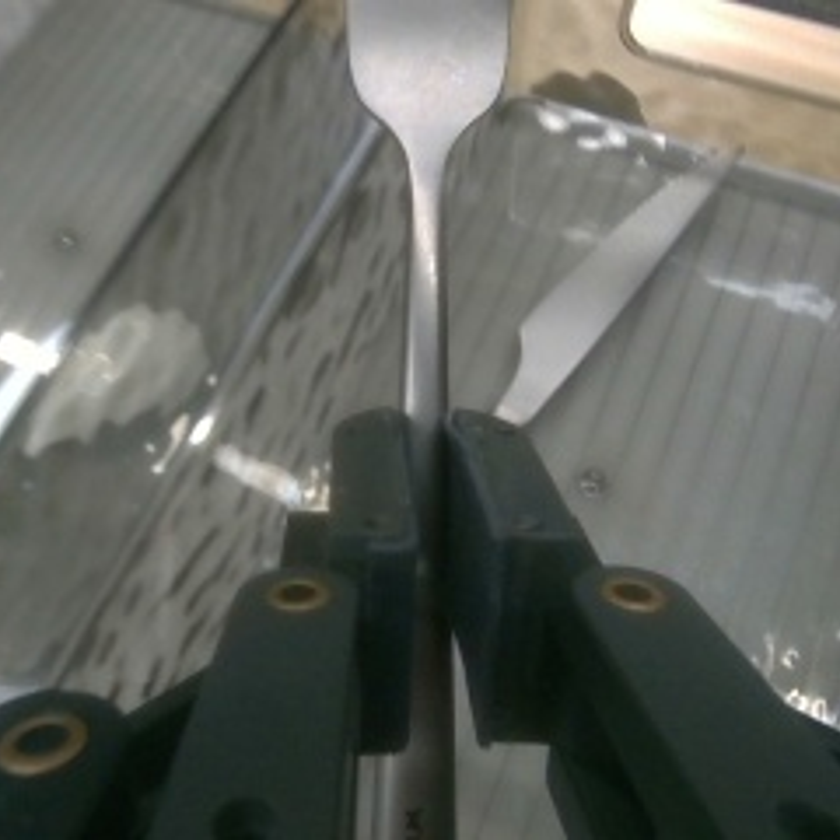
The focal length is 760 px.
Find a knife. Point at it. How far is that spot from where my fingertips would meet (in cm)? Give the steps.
Where the fingertips would meet: at (416, 464), depth ~ 11.2 cm
Knife: at (607, 292), depth ~ 23.7 cm
Ahead = object depth - fingertip depth = 23.7 - 11.2 = 12.5 cm
Right of the fingertips ~ 6.9 cm
Down from the fingertips ~ -4.6 cm
Total distance = sqrt(ahead**2 + right**2 + down**2) = sqrt(12.5**2 + 6.9**2 + (-4.6)**2) = 15.0 cm
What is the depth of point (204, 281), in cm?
20.3
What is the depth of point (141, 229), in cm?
16.8
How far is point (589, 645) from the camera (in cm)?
6.3
